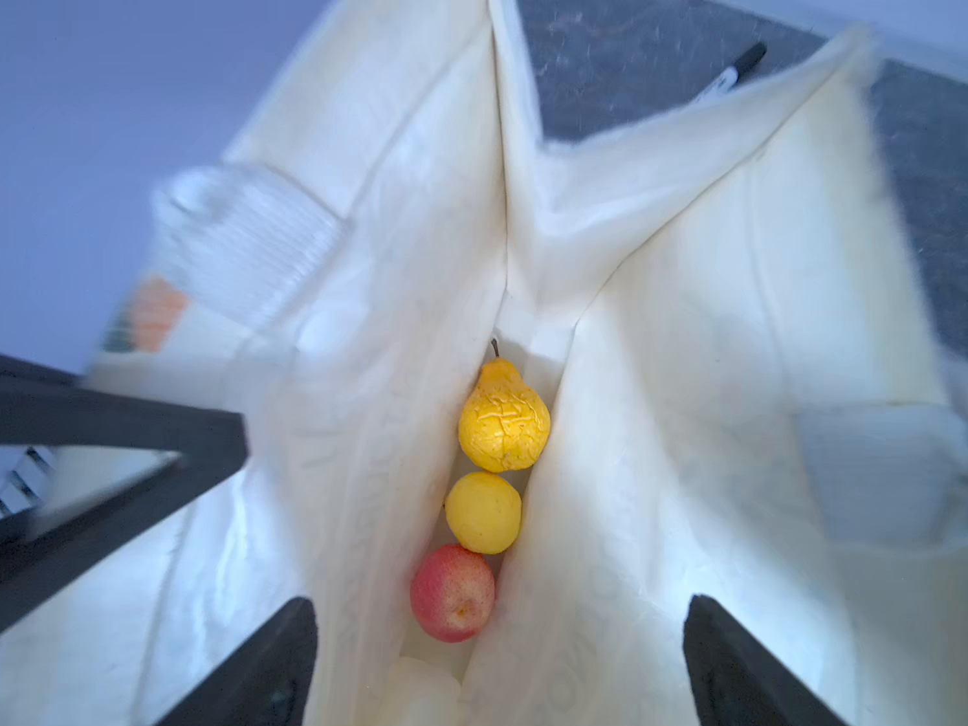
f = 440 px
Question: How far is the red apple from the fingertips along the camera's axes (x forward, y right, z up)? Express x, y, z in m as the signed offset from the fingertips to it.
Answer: 0.203, -0.029, -0.091

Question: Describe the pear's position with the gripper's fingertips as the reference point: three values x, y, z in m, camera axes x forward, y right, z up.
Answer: 0.215, 0.003, 0.018

